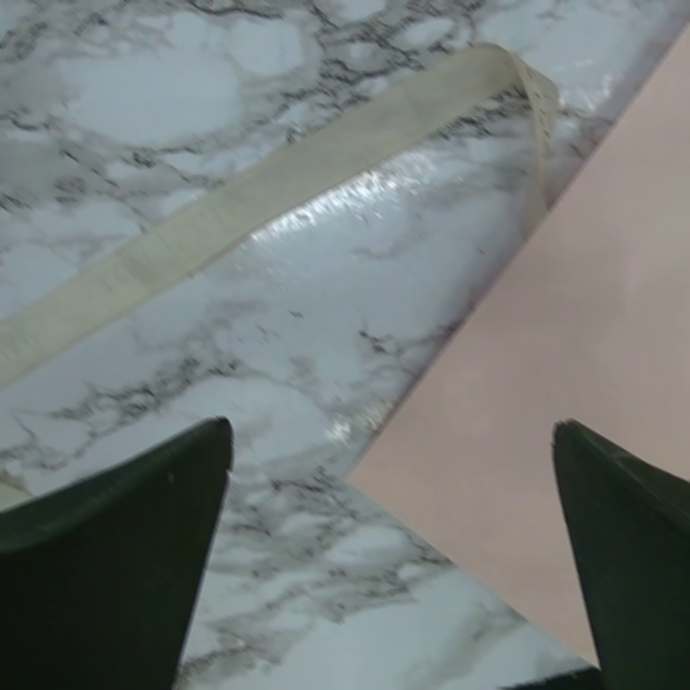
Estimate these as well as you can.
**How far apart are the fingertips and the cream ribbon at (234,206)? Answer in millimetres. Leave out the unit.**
160

